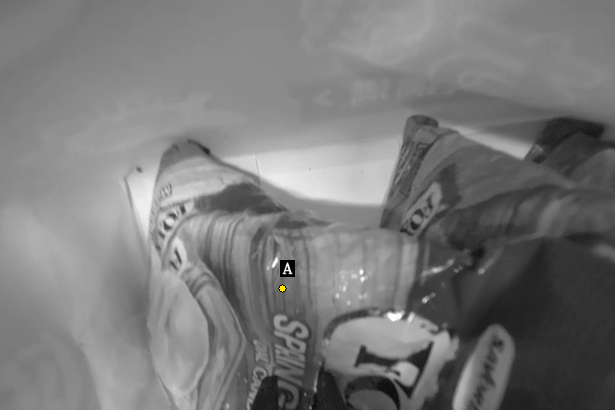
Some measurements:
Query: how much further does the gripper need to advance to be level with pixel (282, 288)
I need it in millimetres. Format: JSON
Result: {"estimate_mm": 10}
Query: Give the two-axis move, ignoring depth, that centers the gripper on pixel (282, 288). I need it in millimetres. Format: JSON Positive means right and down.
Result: {"right_mm": -3, "down_mm": -32}
